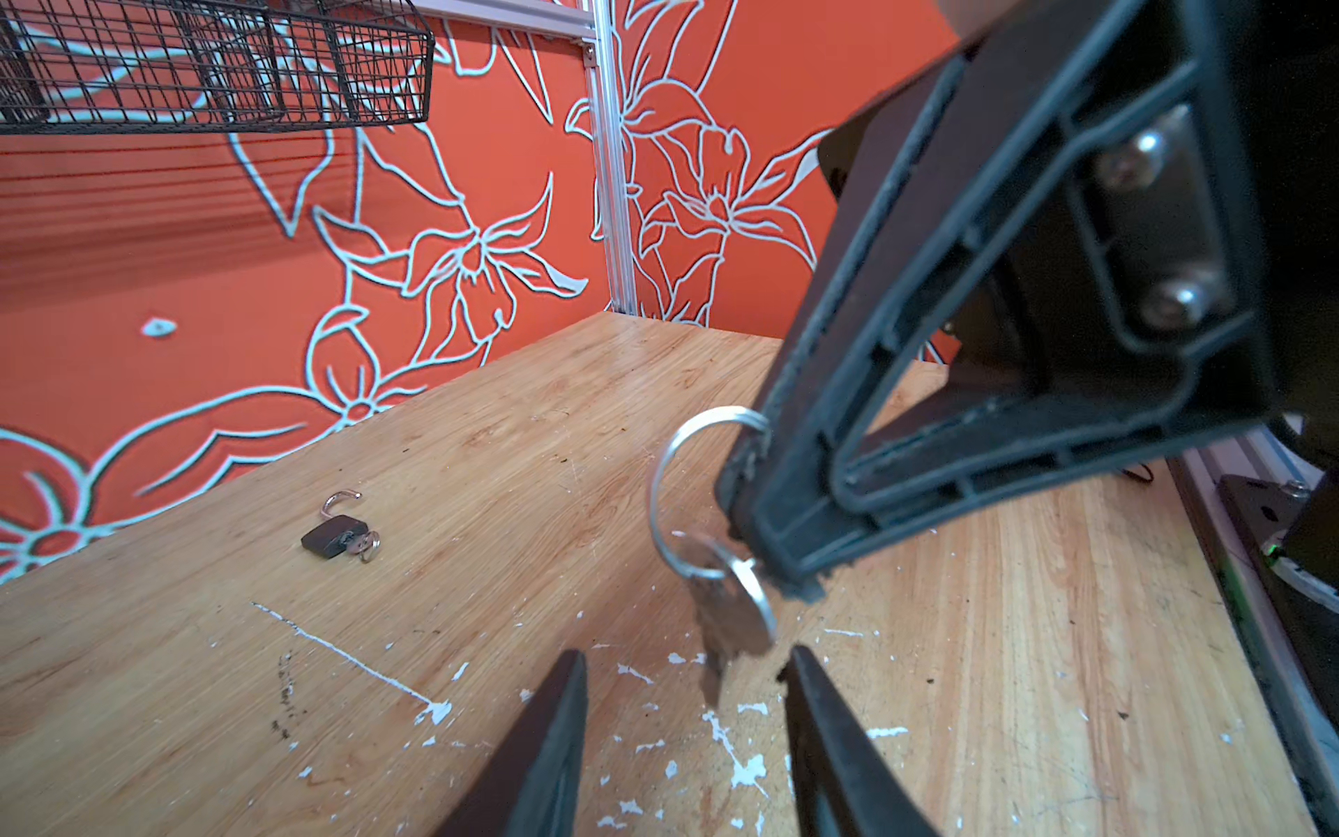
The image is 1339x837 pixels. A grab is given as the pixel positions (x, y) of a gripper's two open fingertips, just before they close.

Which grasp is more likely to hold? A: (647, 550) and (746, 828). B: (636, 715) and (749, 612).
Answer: A

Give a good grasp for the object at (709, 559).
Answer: [[584, 688], [859, 670]]

